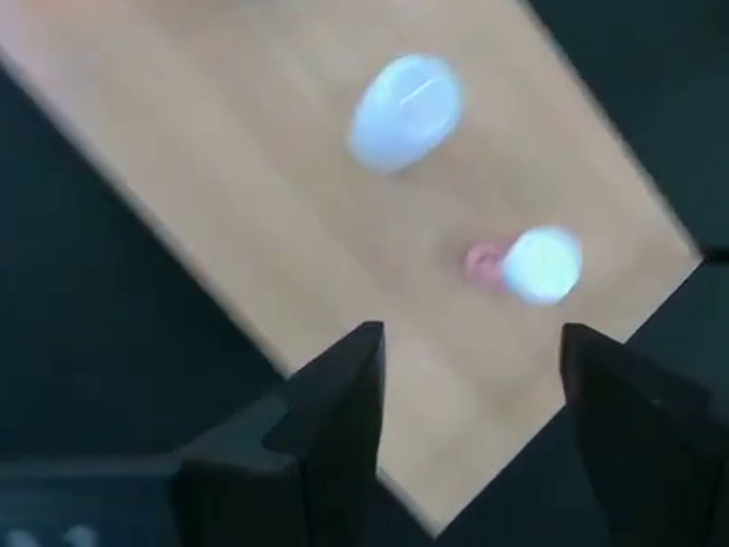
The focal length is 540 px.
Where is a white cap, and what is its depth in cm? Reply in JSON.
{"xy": [539, 263], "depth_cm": 19.6}
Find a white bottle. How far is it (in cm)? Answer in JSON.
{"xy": [405, 112], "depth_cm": 18.2}
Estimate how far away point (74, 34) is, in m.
0.208
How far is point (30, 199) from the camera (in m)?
0.233
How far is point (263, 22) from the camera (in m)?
0.228
